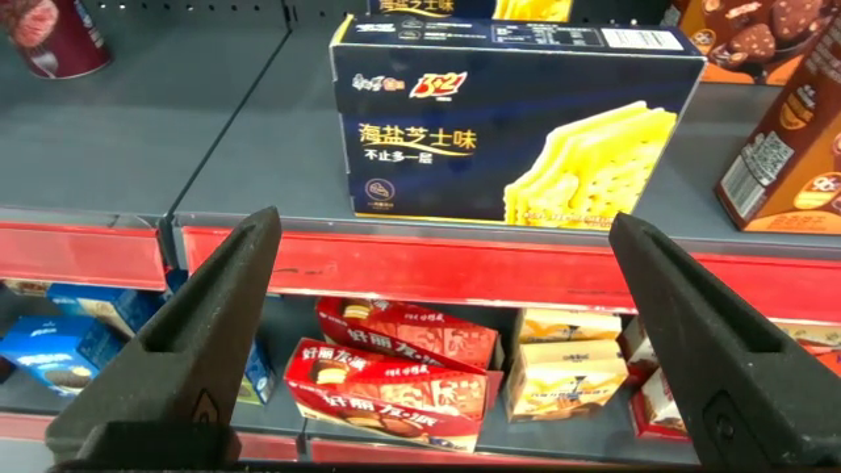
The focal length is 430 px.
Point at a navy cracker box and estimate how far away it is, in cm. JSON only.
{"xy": [513, 116], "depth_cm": 19.5}
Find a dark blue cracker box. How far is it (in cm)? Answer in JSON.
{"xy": [62, 347], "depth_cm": 49.3}
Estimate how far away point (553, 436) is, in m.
0.540
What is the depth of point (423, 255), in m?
0.244
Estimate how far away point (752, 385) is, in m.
0.069
